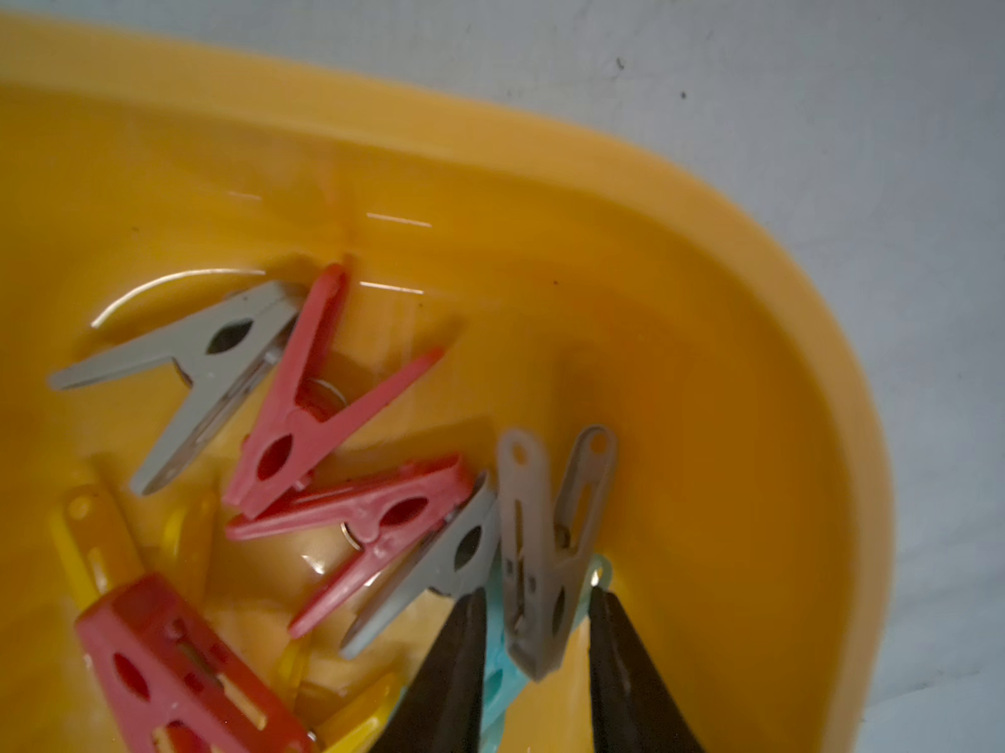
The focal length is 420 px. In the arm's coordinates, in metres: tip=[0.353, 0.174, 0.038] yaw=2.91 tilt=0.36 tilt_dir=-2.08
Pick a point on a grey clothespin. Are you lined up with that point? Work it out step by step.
Grey clothespin: pixel (224, 346)
Going straight down, the gripper lands at: (543, 617)
Error right in the image ≈ -0.070 m
Error up in the image ≈ 0.056 m
Image right, in the arm's axes = (cos(yaw), sin(yaw)) = (cos(2.91), sin(2.91)) = (-0.973, 0.230)
Image up, in the arm's axes = (-sin(yaw), cos(yaw)) = (-0.230, -0.973)
Move = error right × image right + error up × image up = -0.070 × (-0.973, 0.230) + 0.056 × (-0.230, -0.973) = (0.055, -0.071) m
New position = tip + move = (0.353, 0.174) + (0.055, -0.071) = (0.408, 0.103) m
Distance to move = √(0.055² + (-0.071)²) = 0.090 m
Lined up (within 0.02 m)? 0.090 ≥ 0.02, so no
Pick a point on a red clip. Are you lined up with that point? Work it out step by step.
Red clip: pixel (186, 696)
Going straight down, the gripper lands at: (543, 617)
Error right in the image ≈ -0.076 m
Error up in the image ≈ -0.011 m
Image right, in the arm's axes = (cos(yaw), sin(yaw)) = (cos(2.91), sin(2.91)) = (-0.973, 0.230)
Image up, in the arm's axes = (-sin(yaw), cos(yaw)) = (-0.230, -0.973)
Move = error right × image right + error up × image up = -0.076 × (-0.973, 0.230) + (-0.011) × (-0.230, -0.973) = (0.076, -0.007) m
New position = tip + move = (0.353, 0.174) + (0.076, -0.007) = (0.429, 0.167) m
Distance to move = √(0.076² + (-0.007)²) = 0.076 m
Lined up (within 0.02 m)? 0.076 ≥ 0.02, so no
